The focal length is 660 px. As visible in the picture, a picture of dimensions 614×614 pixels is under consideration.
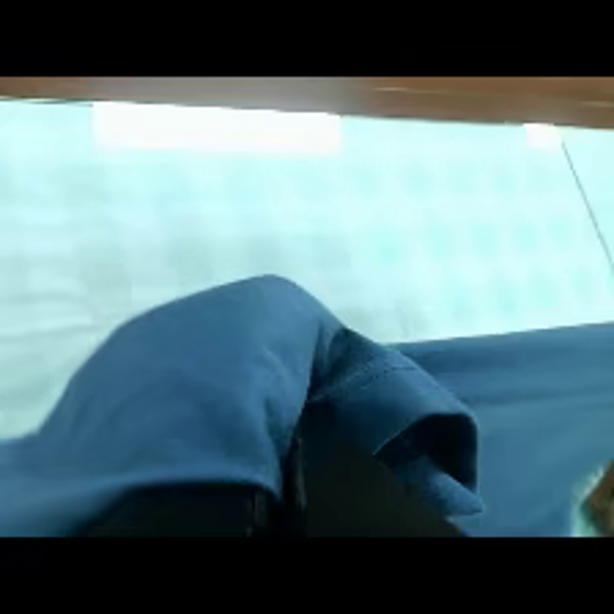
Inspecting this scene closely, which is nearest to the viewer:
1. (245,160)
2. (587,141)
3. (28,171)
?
(28,171)

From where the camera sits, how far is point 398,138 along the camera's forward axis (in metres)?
0.750

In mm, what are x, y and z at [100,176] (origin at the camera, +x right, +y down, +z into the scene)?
(-155, -117, 548)

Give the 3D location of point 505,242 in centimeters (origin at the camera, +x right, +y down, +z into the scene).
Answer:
(26.1, -8.9, 78.1)

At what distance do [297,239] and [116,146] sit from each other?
7.24 inches

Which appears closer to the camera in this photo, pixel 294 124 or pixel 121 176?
pixel 121 176

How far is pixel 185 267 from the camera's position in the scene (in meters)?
0.559

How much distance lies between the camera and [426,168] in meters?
0.756

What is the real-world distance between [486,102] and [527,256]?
0.719ft

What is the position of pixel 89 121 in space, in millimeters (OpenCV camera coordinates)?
(-168, -167, 560)

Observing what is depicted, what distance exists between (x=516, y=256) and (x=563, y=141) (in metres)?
0.245

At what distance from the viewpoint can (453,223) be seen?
2.449ft

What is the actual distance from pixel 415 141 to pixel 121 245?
0.390m

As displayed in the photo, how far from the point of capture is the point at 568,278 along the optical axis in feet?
2.689

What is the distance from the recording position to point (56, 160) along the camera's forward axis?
0.533 metres

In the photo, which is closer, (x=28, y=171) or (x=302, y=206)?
(x=28, y=171)

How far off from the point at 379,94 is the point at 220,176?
0.260 metres

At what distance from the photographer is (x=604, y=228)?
2.882 ft

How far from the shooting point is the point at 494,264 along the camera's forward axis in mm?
757

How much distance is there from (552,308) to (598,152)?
0.305m

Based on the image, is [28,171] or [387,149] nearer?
[28,171]

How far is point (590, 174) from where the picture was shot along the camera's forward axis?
0.919m

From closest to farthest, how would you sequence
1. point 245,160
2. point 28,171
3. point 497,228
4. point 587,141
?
point 28,171 → point 245,160 → point 497,228 → point 587,141
